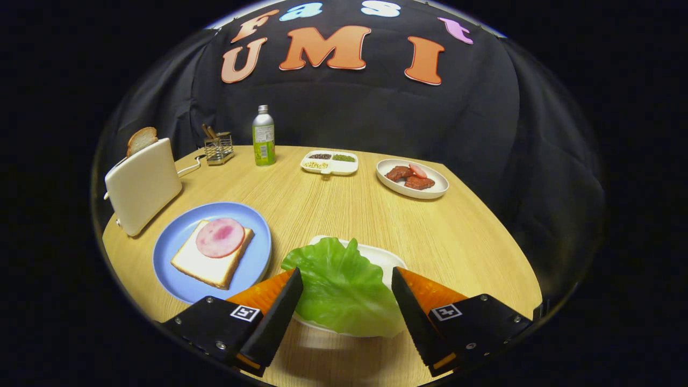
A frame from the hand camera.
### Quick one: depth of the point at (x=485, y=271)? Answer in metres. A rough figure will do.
0.20 metres

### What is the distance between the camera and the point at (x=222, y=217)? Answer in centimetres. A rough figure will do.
22 centimetres

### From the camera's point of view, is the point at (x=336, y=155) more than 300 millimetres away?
yes

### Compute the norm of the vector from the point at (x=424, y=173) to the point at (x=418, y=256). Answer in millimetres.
313 millimetres

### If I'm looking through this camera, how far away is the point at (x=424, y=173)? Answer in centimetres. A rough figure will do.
46 centimetres

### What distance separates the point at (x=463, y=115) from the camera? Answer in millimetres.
557 millimetres

